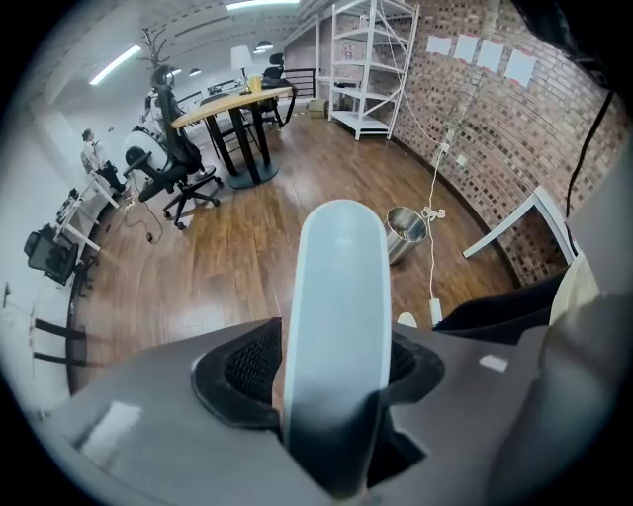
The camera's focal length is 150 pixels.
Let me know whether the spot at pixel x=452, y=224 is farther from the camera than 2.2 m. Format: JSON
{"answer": false}
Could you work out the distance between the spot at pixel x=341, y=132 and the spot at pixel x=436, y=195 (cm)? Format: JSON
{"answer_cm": 160.8}
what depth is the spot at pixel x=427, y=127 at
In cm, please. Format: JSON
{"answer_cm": 123.7}
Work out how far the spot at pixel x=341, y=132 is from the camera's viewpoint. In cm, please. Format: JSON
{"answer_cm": 191.5}
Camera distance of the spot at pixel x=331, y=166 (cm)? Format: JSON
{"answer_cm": 142.4}
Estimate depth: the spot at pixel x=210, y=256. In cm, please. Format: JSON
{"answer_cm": 91.7}
